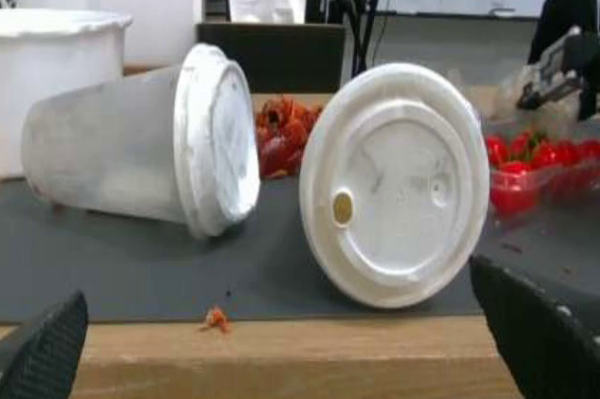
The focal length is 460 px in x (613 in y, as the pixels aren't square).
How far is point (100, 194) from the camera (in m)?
0.30
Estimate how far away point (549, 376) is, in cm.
8.7
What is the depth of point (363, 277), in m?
0.23
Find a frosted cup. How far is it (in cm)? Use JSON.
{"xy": [157, 145], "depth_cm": 25.9}
